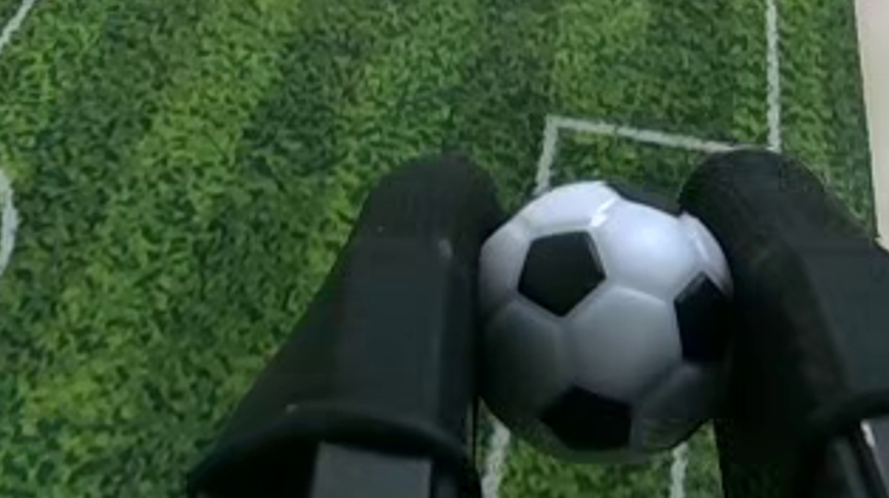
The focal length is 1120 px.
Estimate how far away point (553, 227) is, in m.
0.085
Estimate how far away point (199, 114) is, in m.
0.152
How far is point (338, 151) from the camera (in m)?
0.148
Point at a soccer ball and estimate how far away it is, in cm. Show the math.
Pixel: (604, 281)
Edge pixels: (604, 185), (604, 459)
Size in pixels = 459 - 185 = 274 px
Physical size ≈ 2.1 cm
Depth = focal length × physical size / size in pixels = 1120 × 2.1 / 274 = 8.6 cm
